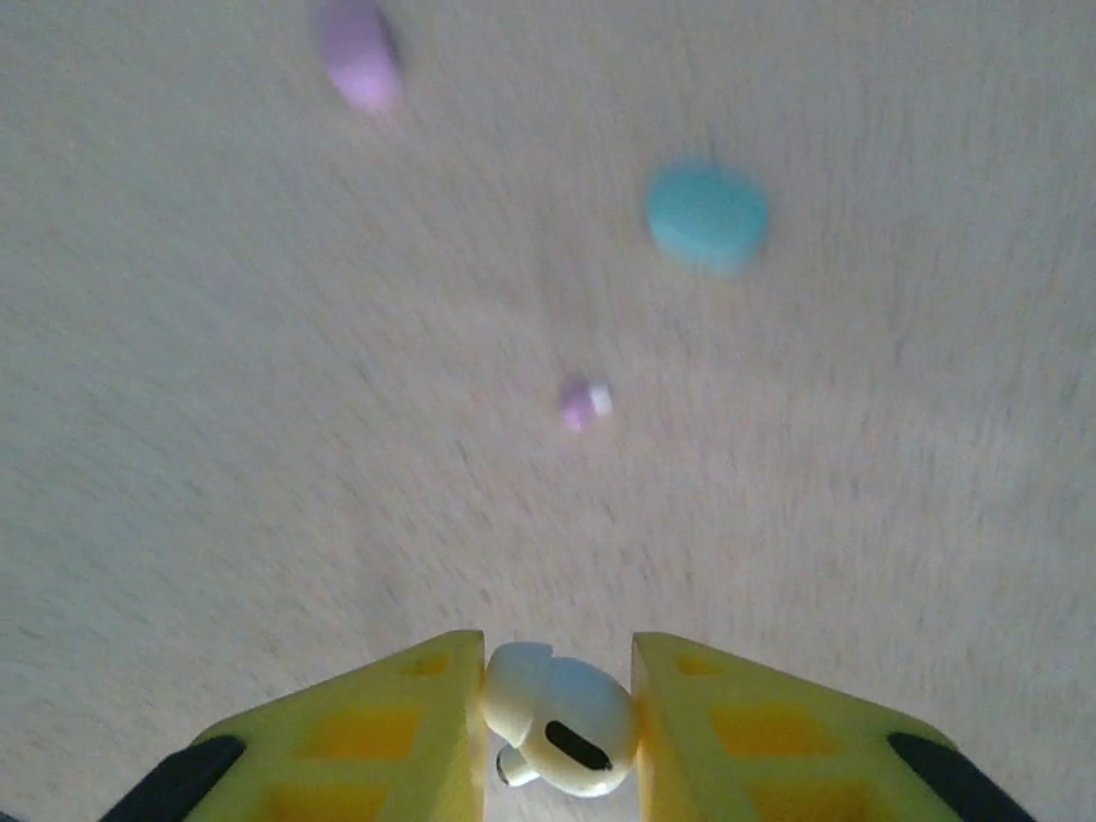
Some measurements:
The purple earbud near column 583, row 403 appears at a camera distance of 32.5 cm.
From the look of it, the white earbud near column 557, row 716 is 8.0 cm from the camera.
Side to side, the width of the light blue case near column 706, row 214 is about 5.9 cm.
In the comparison between the light blue case near column 706, row 214 and the purple case near column 360, row 52, the closer to the camera is the light blue case.
